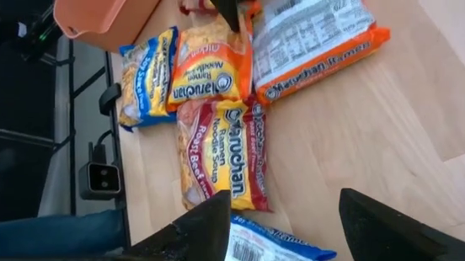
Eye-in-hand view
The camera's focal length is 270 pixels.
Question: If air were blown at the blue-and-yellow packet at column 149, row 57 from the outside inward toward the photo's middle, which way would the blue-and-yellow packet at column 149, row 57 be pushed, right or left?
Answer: Right.

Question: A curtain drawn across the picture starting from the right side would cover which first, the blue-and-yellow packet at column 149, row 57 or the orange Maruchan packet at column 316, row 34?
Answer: The orange Maruchan packet.

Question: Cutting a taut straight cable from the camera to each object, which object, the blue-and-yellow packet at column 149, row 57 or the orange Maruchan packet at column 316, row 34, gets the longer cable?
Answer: The blue-and-yellow packet.

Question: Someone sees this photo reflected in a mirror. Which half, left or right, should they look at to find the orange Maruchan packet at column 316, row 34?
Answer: Left.

